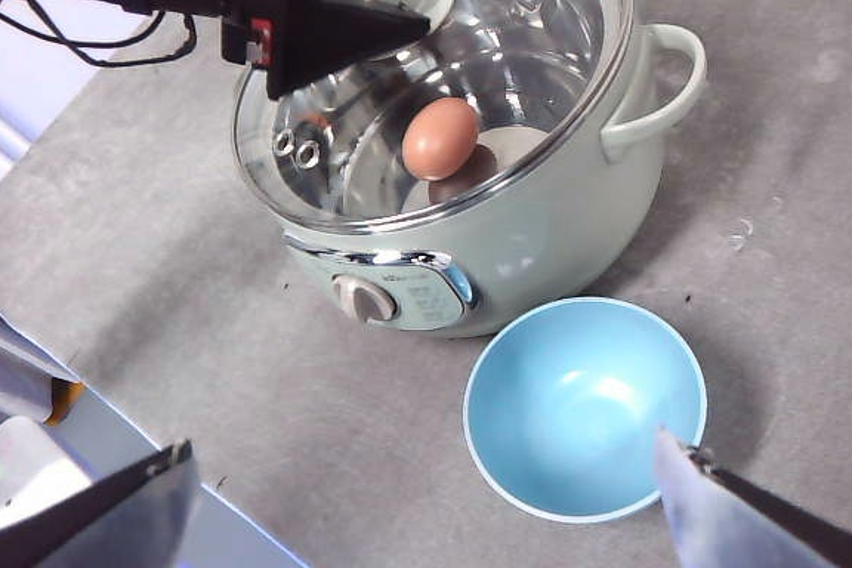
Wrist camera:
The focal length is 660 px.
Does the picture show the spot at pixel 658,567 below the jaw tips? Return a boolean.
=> true
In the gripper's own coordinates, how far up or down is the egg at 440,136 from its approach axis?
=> up: 0.034 meters
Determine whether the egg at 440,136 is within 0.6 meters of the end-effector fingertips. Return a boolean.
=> true
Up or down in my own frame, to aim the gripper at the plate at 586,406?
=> down
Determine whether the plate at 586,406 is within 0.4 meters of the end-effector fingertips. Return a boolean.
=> true
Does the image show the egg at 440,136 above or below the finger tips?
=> above
